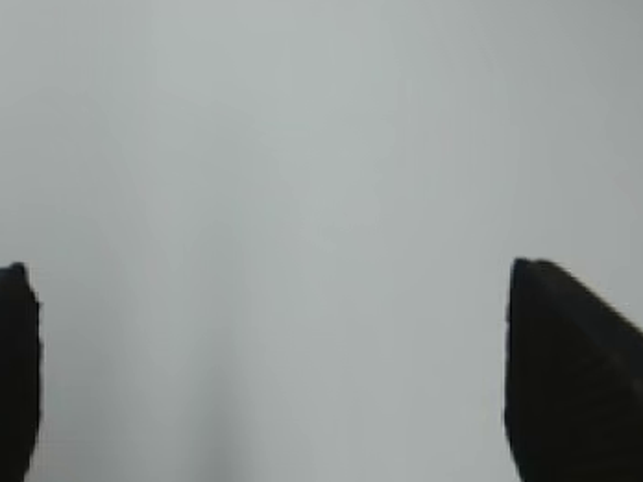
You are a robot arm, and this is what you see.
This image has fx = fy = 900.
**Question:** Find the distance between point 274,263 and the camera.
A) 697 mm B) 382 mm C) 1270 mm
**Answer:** B

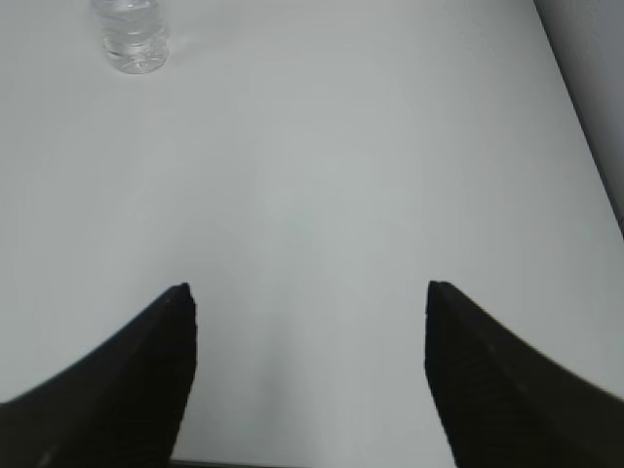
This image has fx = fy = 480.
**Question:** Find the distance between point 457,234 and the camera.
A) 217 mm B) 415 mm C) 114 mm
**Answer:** B

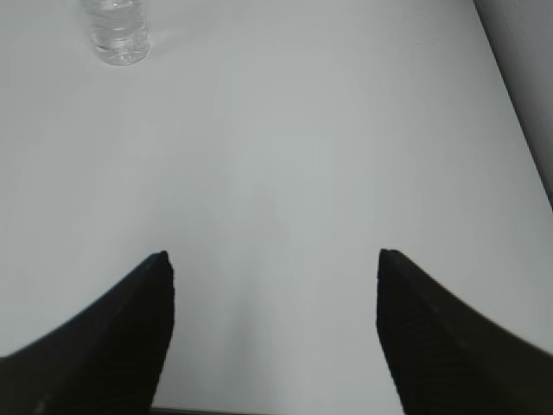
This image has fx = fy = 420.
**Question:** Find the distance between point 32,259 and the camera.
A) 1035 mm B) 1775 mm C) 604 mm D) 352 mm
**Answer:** D

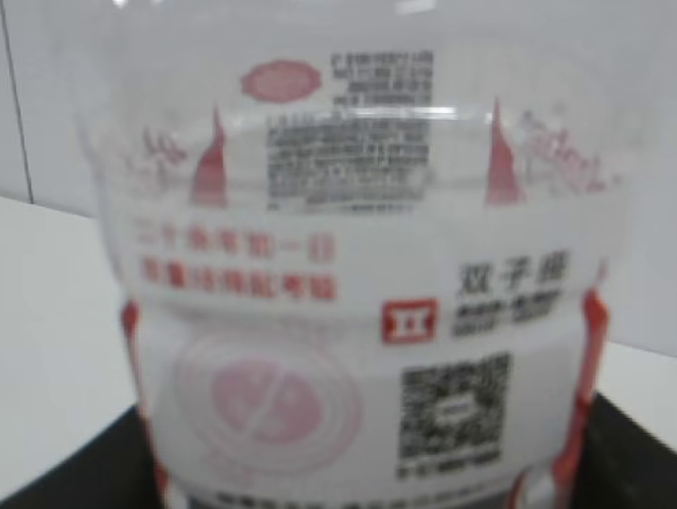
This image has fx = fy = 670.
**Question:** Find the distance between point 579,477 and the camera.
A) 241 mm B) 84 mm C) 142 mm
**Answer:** B

